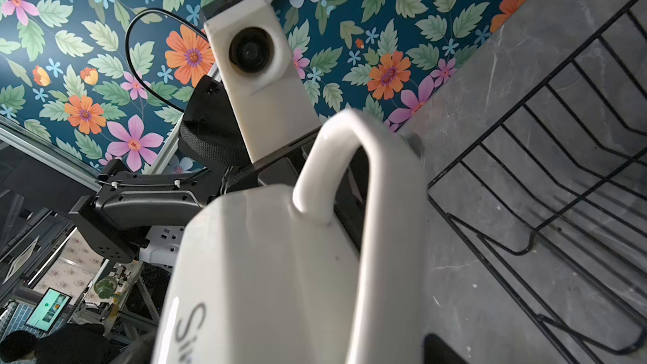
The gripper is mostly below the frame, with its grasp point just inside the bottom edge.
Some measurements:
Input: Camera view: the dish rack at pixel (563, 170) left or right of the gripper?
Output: Easy: right.
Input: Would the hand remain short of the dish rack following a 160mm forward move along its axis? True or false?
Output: True
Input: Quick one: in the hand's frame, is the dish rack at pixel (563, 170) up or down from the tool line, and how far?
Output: Shift 46mm down.
